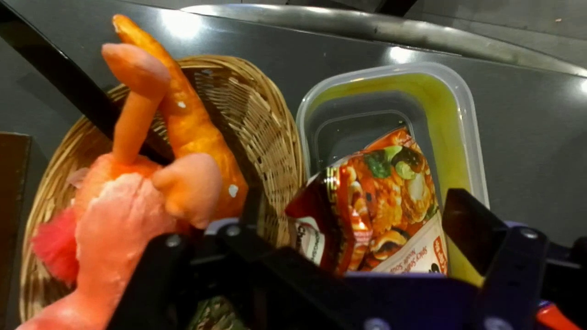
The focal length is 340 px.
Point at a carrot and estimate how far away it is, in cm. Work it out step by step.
Pixel: (194, 134)
Edges: (165, 122), (200, 100)
Size in pixels = sqrt((200 - 165)**2 + (122 - 100)**2) = 41 px
True size ~ 2.4 cm
Distance from the camera = focal length * true size / size in pixels = 340 * 2.4 / 41 = 19.9 cm
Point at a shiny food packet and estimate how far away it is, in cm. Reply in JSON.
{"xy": [363, 213], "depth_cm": 18.0}
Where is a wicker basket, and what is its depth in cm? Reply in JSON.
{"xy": [241, 96], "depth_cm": 23.2}
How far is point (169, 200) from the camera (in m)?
0.149
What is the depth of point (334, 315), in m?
0.071
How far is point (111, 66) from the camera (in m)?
0.169
